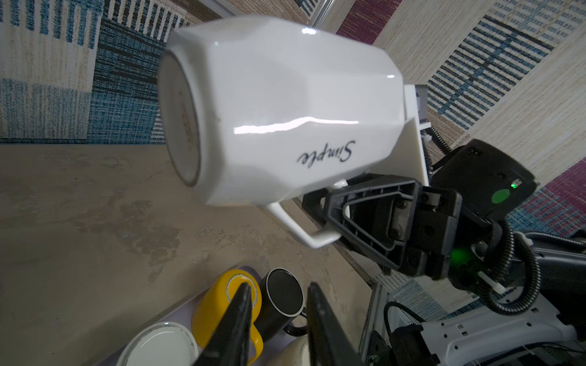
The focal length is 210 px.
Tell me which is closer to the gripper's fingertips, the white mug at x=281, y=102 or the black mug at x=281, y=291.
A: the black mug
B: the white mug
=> B
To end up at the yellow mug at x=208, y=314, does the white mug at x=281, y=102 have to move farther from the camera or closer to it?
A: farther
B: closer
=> A
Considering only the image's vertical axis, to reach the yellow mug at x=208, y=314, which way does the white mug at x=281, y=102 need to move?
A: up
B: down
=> B
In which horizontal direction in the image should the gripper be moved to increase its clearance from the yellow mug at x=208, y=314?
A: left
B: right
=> B
